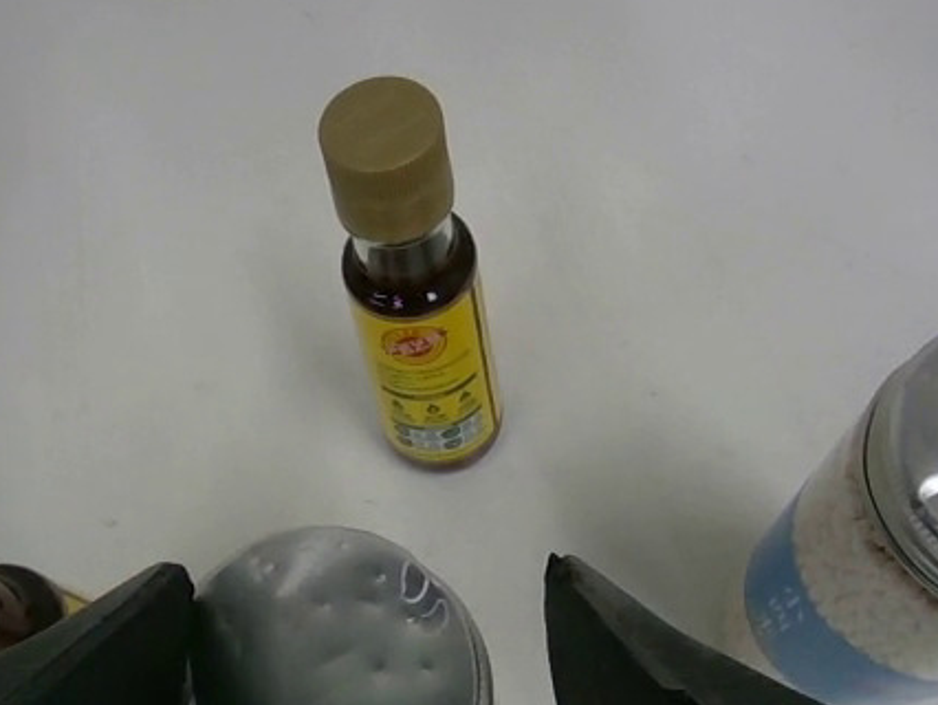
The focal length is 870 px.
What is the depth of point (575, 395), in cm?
31.9
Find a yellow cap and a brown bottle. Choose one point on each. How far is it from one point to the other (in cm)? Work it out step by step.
Yellow cap: at (382, 135), depth: about 18.6 cm
Brown bottle: at (410, 252), depth: about 21.1 cm
Gap in the image plane: about 2.0 cm
Depth gap = 21.1 - 18.6 = 2.5 cm
Distance = sqrt(gap in the image plane^2 + depth gap^2) = sqrt(2.0^2 + 2.5^2) = 3.2 cm
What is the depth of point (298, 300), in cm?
35.4
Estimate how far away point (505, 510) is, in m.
0.306
